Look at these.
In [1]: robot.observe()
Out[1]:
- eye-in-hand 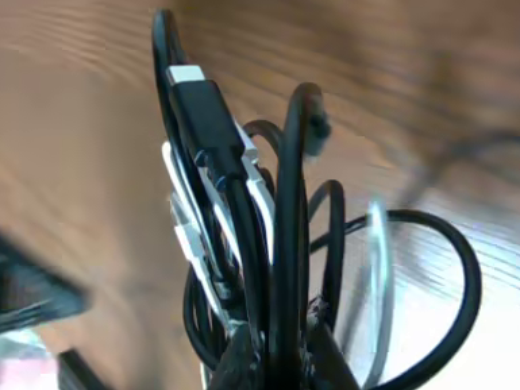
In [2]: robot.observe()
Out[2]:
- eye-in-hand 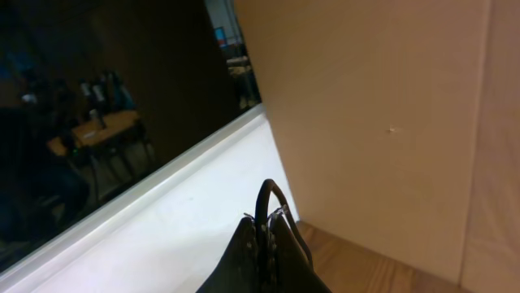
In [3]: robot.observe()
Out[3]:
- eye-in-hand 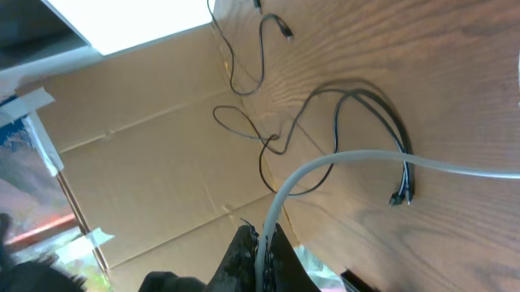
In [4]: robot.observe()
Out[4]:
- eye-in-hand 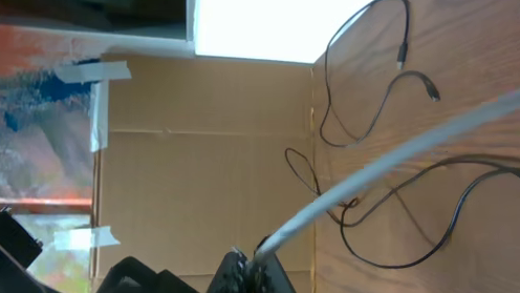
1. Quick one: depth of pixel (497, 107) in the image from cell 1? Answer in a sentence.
Pixel (497, 107) in the image from cell 1 is at a depth of 0.20m.
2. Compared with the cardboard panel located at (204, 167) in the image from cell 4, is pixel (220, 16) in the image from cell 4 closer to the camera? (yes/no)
Yes.
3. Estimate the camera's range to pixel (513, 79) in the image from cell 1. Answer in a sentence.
From where the picture was taken, pixel (513, 79) in the image from cell 1 is about 0.19m away.
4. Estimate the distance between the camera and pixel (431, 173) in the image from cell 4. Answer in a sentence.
Relative to the camera, pixel (431, 173) in the image from cell 4 sits at a depth of 0.52m.
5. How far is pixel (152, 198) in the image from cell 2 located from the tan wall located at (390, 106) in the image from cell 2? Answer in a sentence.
The actual distance between pixel (152, 198) in the image from cell 2 and the tan wall located at (390, 106) in the image from cell 2 is close to 0.45m.
